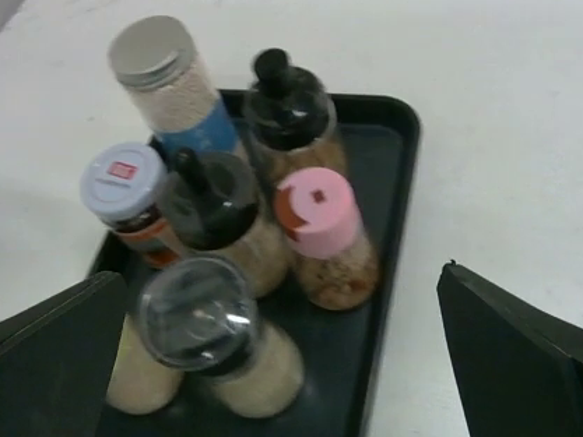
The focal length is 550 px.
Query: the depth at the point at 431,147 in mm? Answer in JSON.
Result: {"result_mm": 456}
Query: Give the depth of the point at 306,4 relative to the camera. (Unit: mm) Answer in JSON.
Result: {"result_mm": 584}
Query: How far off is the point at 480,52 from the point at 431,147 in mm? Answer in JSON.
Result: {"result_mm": 115}
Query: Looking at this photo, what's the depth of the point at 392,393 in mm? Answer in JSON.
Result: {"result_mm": 366}
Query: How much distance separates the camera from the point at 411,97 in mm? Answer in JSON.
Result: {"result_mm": 488}
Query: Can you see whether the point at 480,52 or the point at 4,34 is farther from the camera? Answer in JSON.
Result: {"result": "point at 4,34"}
